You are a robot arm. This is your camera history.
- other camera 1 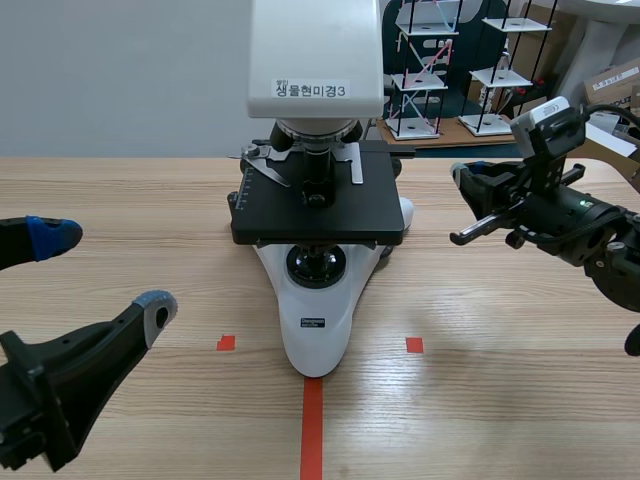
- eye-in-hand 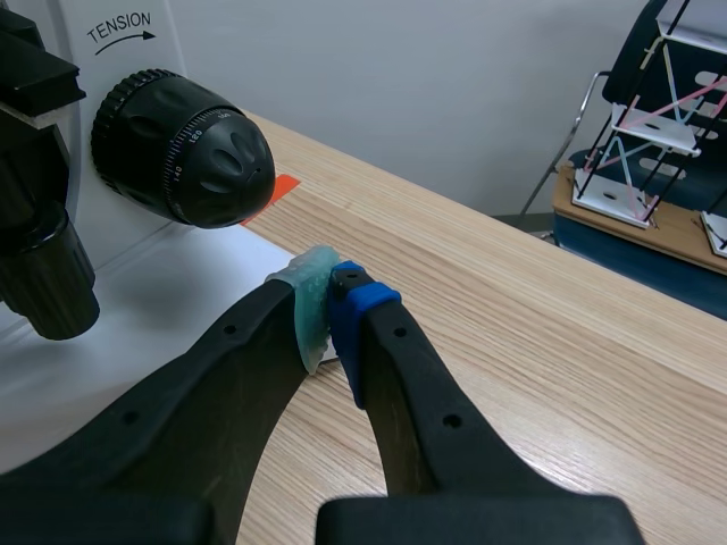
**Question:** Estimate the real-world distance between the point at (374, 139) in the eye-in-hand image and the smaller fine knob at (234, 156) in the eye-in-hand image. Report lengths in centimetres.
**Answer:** 111.6 centimetres

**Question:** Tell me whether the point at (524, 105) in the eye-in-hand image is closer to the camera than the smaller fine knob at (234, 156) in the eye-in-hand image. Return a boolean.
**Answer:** False

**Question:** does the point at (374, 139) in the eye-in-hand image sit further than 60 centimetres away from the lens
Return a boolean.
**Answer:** True

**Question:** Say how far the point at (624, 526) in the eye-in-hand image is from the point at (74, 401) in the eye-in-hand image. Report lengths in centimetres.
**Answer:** 20.6 centimetres

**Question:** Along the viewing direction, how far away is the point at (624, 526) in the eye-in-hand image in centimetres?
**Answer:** 4.3 centimetres

